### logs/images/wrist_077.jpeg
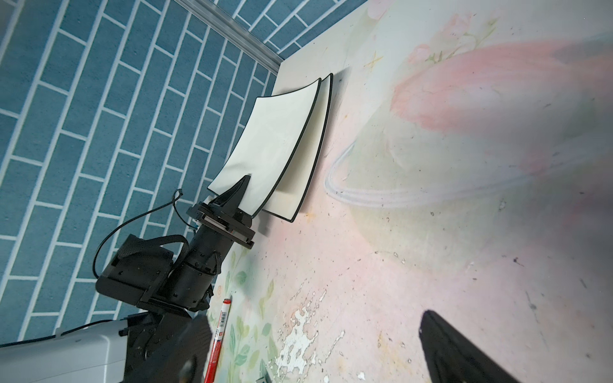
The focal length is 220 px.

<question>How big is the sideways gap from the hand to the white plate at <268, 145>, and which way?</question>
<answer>left by 7.1 cm</answer>
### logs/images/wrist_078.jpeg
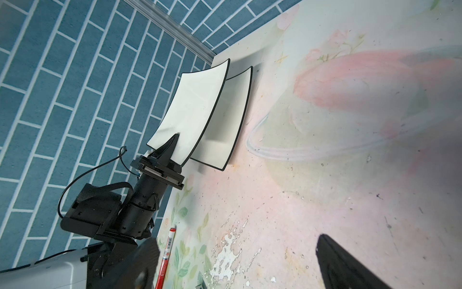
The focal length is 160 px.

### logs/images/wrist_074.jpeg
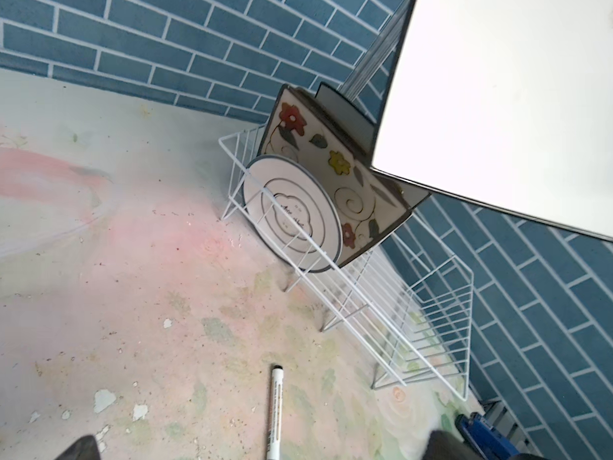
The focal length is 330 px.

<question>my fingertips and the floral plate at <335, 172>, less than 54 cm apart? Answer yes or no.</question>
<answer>yes</answer>
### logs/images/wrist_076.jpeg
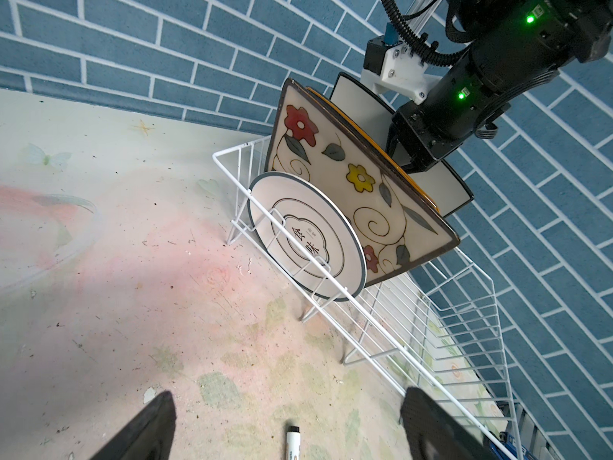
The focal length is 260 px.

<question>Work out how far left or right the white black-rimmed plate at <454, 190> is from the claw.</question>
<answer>right by 19.1 cm</answer>
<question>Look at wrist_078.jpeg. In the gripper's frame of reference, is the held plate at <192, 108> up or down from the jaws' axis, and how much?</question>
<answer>up by 0.4 cm</answer>
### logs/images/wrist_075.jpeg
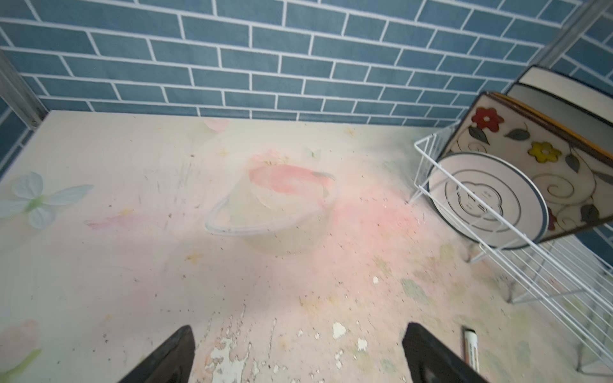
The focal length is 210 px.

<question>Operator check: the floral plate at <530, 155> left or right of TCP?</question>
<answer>right</answer>
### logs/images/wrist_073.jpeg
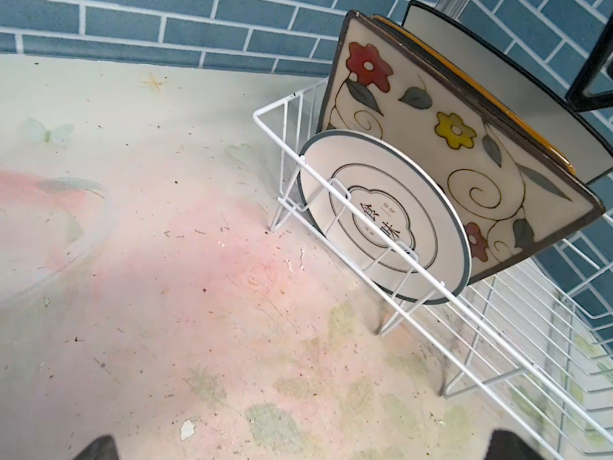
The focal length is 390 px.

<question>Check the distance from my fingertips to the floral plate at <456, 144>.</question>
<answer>approximately 26.2 cm</answer>
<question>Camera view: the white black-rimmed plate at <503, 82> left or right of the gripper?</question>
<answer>right</answer>
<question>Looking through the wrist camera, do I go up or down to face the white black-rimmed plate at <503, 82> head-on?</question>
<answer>up</answer>
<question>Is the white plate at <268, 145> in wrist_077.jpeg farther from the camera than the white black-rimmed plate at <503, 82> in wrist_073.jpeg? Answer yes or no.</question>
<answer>yes</answer>
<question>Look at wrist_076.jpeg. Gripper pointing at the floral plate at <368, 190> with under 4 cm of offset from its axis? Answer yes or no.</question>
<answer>no</answer>
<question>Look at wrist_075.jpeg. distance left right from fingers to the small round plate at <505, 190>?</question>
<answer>right by 31.7 cm</answer>
